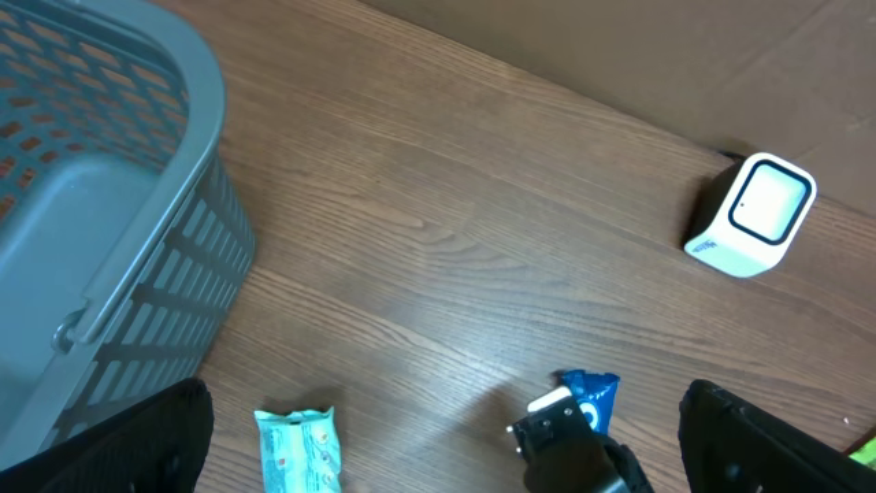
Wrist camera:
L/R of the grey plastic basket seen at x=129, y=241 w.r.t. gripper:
left
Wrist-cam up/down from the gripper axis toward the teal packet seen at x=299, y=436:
down
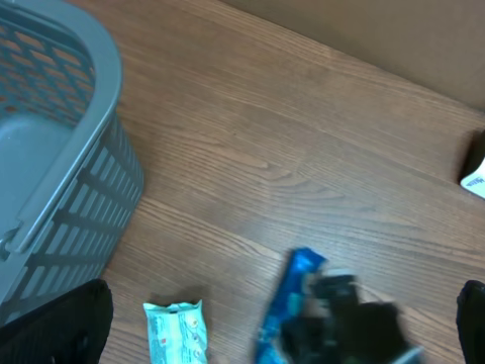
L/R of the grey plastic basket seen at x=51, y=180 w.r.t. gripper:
left
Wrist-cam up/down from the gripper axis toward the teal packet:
down
